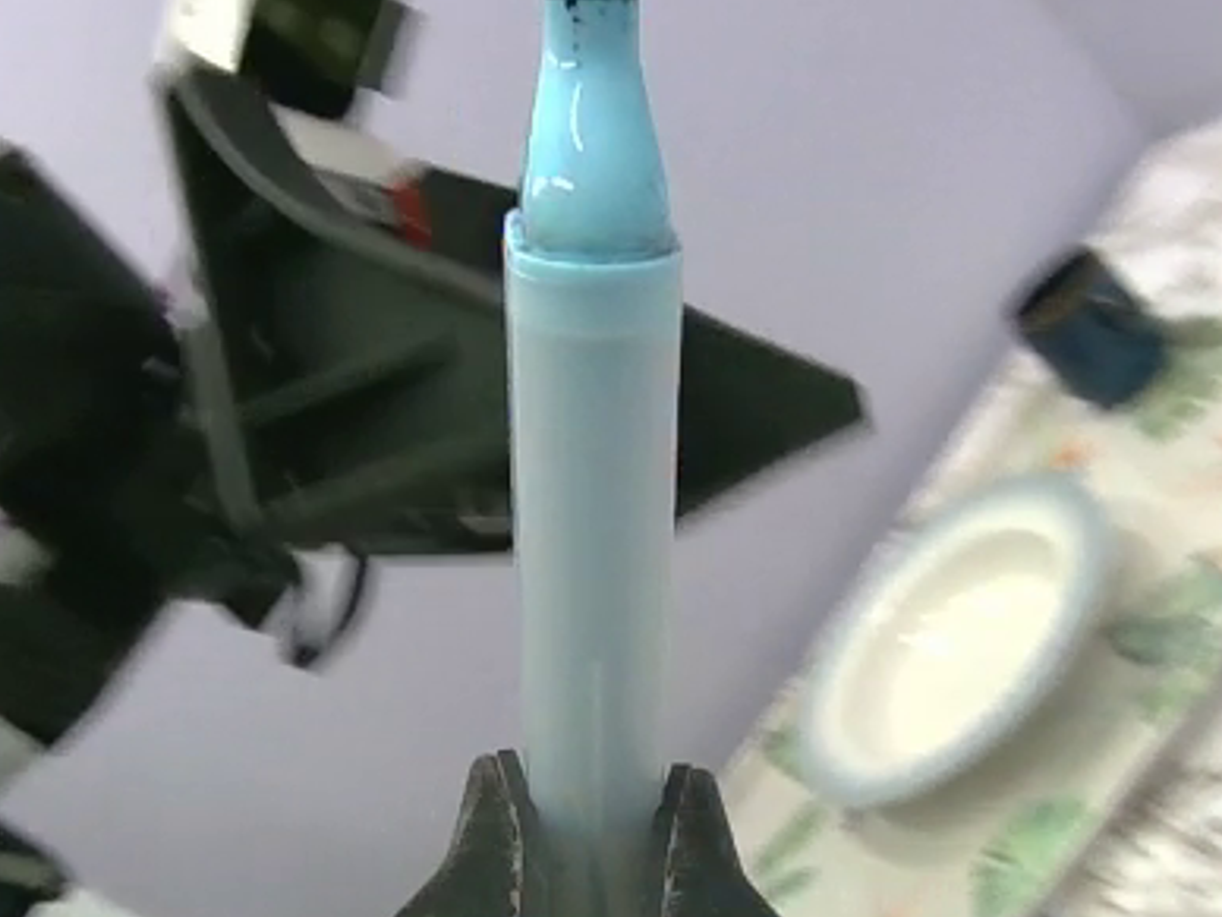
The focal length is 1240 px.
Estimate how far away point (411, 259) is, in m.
0.228
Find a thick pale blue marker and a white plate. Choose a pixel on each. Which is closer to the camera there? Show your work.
Thick pale blue marker: at (590, 250), depth ≈ 9.3 cm
White plate: at (962, 631), depth ≈ 67.3 cm
Comparison: 9.3 < 67.3
Answer: thick pale blue marker
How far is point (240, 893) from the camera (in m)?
0.785
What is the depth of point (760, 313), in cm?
86.2
